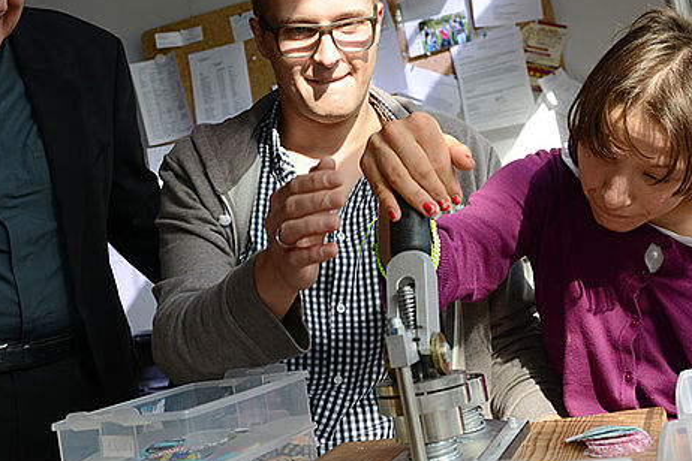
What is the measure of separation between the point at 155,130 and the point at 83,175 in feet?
6.34

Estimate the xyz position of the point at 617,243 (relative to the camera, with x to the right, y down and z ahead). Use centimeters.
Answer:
(41, 2, 138)

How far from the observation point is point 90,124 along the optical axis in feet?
6.55

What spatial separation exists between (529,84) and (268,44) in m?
1.78

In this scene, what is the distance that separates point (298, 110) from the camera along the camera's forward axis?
156 cm

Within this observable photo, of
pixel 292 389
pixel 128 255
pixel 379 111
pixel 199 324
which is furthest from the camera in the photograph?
pixel 128 255

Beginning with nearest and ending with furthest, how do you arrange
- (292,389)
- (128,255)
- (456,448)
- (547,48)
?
(456,448), (292,389), (128,255), (547,48)

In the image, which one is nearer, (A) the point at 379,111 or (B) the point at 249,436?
(B) the point at 249,436

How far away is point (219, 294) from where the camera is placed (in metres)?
1.32

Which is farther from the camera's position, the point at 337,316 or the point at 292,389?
the point at 337,316

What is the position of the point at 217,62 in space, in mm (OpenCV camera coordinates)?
(-504, -665, 3697)

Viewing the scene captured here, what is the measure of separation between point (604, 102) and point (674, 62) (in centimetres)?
12

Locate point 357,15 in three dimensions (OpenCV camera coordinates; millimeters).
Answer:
(18, -342, 1479)

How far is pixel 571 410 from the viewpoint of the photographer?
1354mm

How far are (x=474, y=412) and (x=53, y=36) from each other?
149 centimetres

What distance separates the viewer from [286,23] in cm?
149

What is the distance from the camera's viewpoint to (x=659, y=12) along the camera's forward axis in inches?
54.7

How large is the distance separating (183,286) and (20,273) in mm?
533

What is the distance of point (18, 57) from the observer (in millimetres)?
1990

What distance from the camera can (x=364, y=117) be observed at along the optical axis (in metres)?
1.64

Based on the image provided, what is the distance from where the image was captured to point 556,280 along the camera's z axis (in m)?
1.43

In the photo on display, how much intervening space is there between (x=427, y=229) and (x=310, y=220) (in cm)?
17

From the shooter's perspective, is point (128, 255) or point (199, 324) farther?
point (128, 255)
